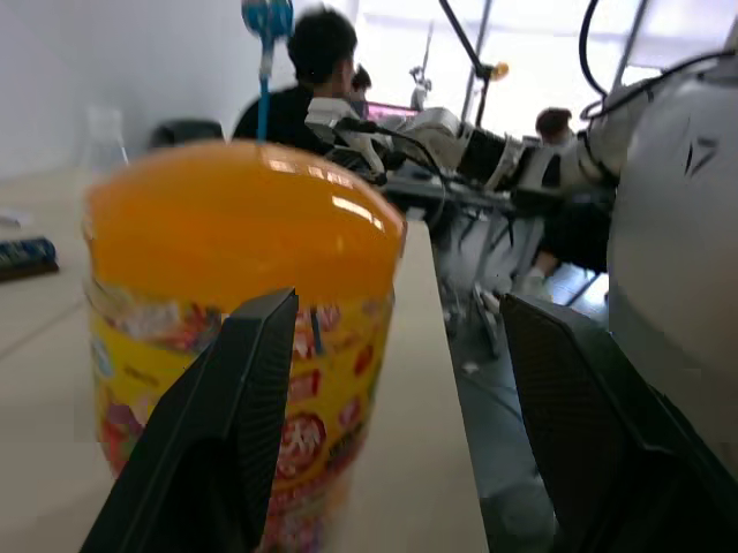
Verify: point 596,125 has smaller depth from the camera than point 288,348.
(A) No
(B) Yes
A
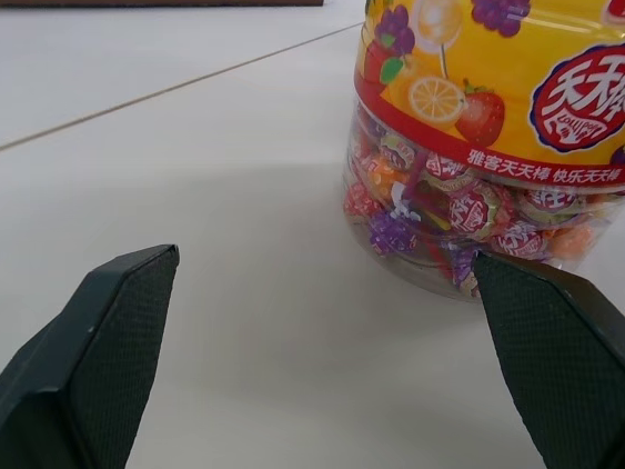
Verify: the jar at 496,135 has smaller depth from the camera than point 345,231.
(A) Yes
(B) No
A
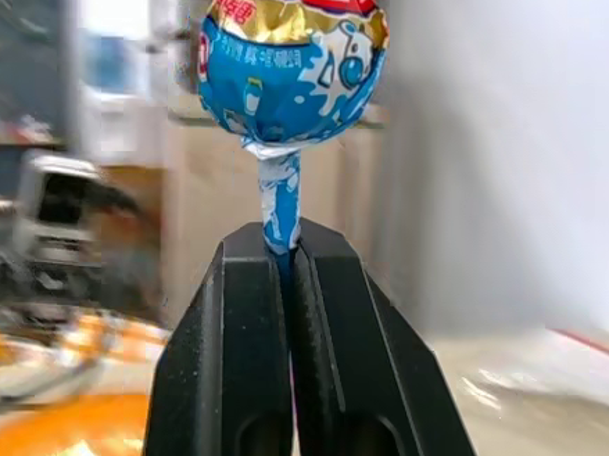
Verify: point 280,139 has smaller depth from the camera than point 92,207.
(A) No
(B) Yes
B
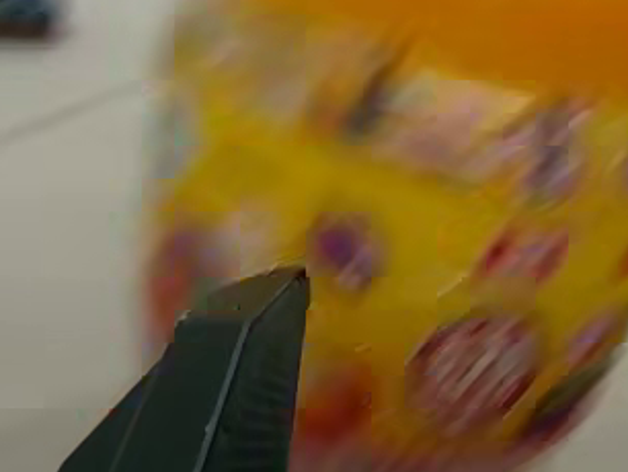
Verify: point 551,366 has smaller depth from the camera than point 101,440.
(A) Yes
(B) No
B
